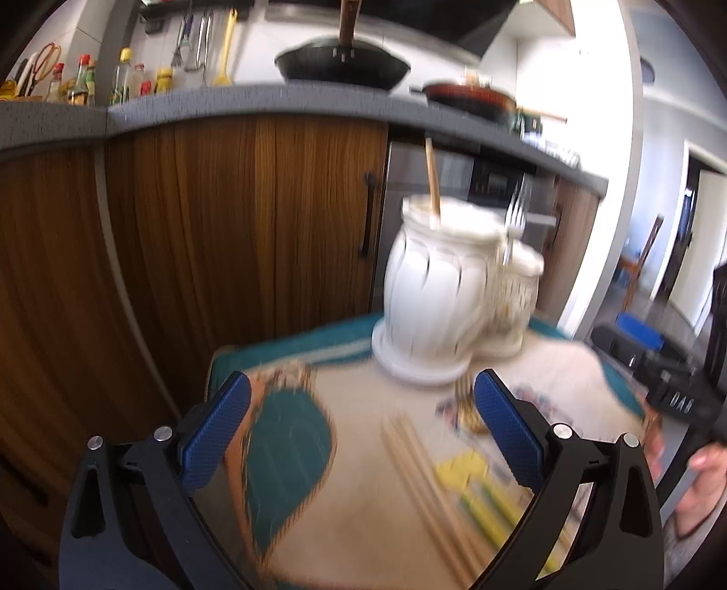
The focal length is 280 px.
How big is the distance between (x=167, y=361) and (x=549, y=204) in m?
1.059

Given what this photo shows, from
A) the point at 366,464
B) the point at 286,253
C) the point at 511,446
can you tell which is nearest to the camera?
the point at 511,446

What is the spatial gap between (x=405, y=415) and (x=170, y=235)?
16.18 inches

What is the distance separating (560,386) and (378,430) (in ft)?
0.719

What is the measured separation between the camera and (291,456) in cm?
17.4

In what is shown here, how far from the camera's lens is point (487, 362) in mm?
283

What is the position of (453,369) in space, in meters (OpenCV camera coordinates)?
(0.087, 0.066, 0.243)

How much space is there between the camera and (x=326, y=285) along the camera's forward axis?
1.705ft

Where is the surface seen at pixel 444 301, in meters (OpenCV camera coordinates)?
(0.060, 0.002, 0.191)

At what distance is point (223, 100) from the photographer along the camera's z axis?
27.1 cm

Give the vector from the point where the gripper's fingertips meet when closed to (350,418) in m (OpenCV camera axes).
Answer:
(-0.007, 0.063, 0.082)

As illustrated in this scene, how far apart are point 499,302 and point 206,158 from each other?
416mm

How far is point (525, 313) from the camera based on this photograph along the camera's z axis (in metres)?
0.242

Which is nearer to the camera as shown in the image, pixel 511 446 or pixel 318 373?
pixel 511 446

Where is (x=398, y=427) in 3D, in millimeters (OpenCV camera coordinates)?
(32, 106, 210)

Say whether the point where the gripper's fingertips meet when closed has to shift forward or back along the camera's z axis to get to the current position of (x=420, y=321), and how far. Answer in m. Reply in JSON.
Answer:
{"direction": "forward", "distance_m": 0.077}

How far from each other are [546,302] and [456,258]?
1.035 metres

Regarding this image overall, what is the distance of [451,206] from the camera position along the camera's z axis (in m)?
0.231

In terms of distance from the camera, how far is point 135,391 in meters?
0.345

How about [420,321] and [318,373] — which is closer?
[420,321]

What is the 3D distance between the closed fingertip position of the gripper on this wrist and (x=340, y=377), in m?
0.126

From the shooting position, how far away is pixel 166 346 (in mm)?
440

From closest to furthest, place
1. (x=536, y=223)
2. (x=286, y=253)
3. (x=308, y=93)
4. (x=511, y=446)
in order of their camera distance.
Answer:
(x=511, y=446) → (x=308, y=93) → (x=286, y=253) → (x=536, y=223)

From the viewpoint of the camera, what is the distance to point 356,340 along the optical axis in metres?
0.297

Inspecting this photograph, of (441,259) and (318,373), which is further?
(318,373)

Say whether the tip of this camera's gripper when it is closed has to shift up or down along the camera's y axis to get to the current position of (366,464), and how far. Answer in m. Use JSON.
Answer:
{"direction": "down", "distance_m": 0.087}

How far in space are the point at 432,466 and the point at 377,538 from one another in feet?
0.233
